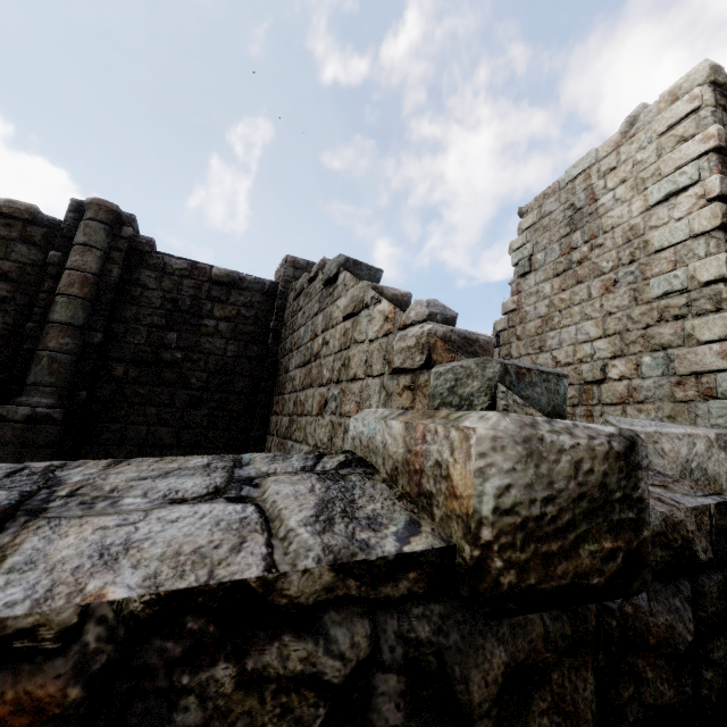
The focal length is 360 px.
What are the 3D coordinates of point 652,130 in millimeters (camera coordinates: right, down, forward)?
(5123, -4137, 6441)

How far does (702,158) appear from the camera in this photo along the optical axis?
5.59m

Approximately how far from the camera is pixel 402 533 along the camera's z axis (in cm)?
85

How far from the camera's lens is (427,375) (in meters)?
3.30

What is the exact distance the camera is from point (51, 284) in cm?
798

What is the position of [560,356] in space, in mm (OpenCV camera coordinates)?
(4157, -156, 7668)

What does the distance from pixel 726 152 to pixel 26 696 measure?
8.66 metres

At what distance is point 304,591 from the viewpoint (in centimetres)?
68

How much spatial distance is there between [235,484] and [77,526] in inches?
13.3

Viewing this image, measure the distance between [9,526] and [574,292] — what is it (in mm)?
8730

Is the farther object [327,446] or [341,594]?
[327,446]

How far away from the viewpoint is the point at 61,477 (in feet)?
3.04

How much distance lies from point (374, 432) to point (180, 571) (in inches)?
29.3

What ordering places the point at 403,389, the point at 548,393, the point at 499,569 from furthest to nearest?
the point at 403,389, the point at 548,393, the point at 499,569

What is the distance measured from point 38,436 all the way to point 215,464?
852cm

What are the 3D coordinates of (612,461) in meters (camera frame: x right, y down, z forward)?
(0.67, 0.26, 0.98)

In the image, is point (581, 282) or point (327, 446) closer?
point (327, 446)

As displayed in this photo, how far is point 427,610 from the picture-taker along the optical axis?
0.78m

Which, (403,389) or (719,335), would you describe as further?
(719,335)

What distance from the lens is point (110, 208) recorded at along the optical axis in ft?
27.6

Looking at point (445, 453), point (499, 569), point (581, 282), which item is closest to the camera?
point (499, 569)

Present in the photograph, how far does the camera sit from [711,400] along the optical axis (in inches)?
197

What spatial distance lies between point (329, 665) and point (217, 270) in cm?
1022
